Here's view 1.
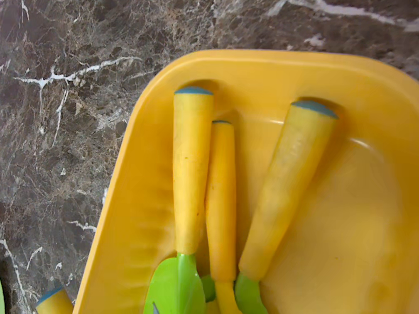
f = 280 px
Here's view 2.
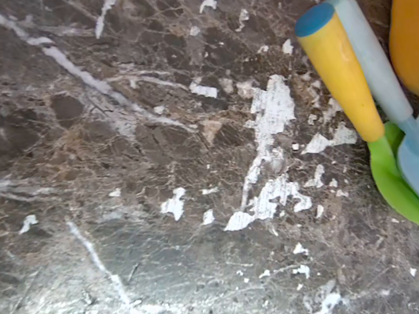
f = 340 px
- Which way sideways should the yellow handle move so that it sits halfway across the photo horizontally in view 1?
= left
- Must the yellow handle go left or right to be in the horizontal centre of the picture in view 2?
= left
